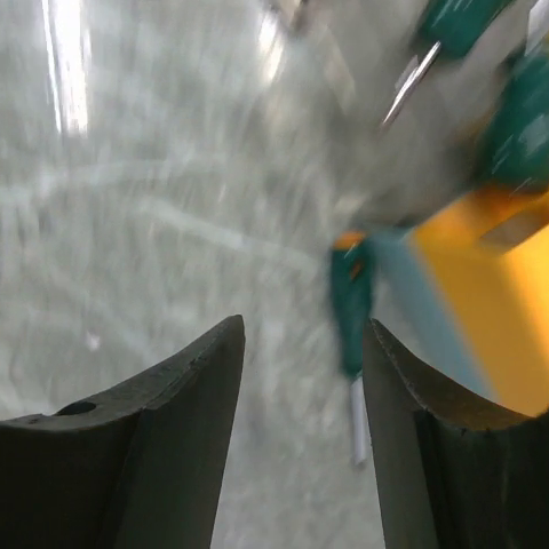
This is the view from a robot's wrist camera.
required lateral move for the green screwdriver at pixel (451, 28):
right
lateral correction for the green-handled screwdriver at pixel (351, 269):
right
depth of the green-handled screwdriver at pixel (351, 269):
259 mm
